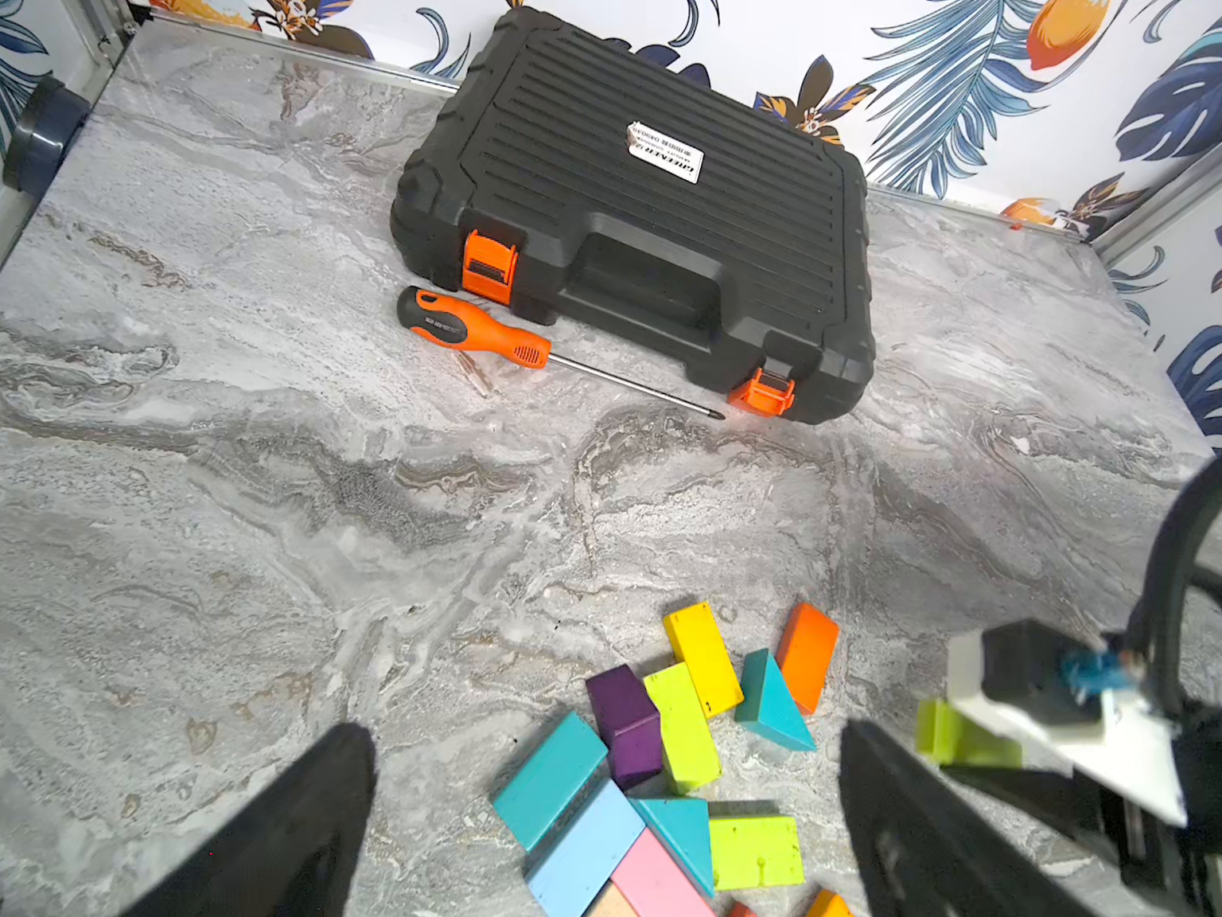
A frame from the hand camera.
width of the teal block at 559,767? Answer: Something like 3.0 cm.
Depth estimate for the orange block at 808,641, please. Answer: It's 35.7 cm away.
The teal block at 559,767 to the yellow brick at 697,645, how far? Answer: Approximately 10.7 cm.
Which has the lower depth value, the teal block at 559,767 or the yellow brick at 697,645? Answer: The teal block, by the look of it.
